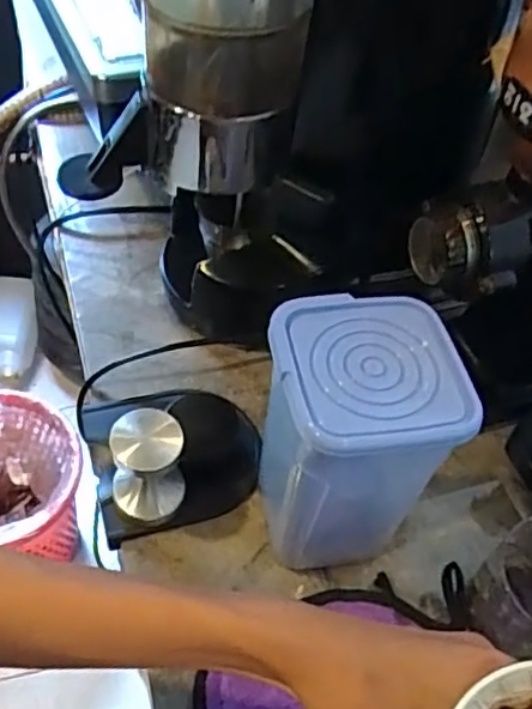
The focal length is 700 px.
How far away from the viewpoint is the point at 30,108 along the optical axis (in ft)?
2.81

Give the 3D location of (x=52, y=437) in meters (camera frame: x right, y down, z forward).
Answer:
(-0.435, 0.170, 1.364)

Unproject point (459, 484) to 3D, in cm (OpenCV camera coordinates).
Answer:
(15.5, 11.0, 60.2)

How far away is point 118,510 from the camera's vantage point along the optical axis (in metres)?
0.53

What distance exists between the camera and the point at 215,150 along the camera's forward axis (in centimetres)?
51.9

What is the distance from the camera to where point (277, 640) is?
1.010 feet

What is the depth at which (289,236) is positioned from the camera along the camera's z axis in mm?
612

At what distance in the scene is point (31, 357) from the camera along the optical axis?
65.90 inches

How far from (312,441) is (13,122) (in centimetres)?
68.3

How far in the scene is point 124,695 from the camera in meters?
1.30

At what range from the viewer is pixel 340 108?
0.61 meters

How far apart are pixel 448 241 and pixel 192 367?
260 millimetres

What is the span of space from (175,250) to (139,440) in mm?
263

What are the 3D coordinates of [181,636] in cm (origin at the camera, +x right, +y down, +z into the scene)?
(-4.1, 13.1, 31.8)

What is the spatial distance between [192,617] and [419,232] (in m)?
0.32

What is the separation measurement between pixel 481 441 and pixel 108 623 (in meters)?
0.40

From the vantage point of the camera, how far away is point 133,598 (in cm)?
31.7
